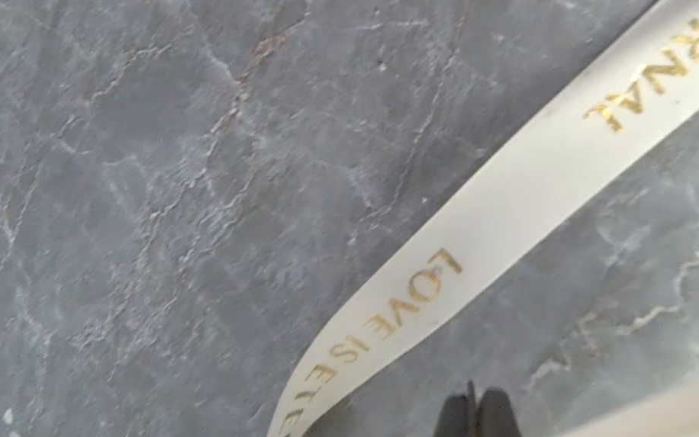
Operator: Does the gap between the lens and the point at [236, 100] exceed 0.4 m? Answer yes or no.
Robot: no
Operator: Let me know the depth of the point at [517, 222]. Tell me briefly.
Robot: Around 0.140 m.
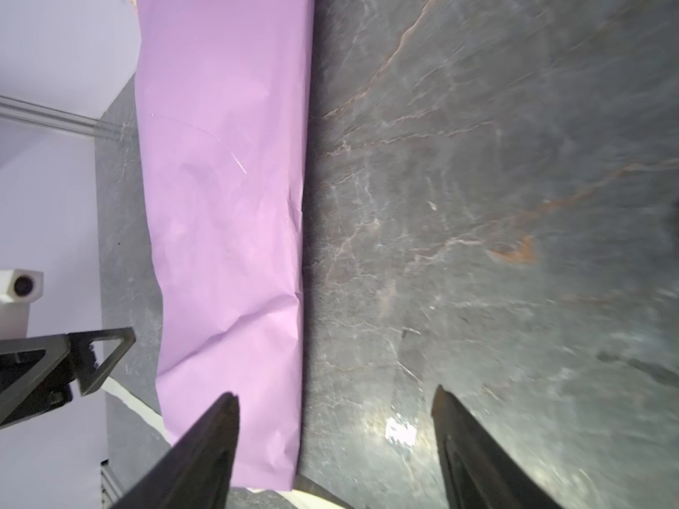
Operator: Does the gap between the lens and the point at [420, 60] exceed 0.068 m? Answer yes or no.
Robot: yes
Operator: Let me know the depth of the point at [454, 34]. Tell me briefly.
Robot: Around 0.153 m.
